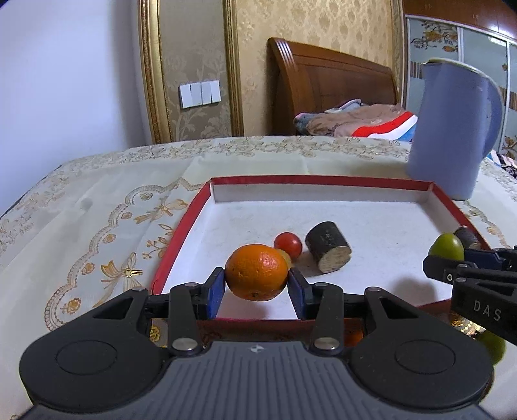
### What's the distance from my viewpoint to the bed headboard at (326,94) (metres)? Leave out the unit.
1.248

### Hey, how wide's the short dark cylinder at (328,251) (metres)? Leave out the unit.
0.033

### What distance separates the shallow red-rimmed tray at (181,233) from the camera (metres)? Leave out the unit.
0.224

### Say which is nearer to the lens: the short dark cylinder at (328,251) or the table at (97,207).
short dark cylinder

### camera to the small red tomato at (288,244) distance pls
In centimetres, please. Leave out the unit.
21.6

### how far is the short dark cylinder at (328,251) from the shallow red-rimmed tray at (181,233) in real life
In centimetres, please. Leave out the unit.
13.5

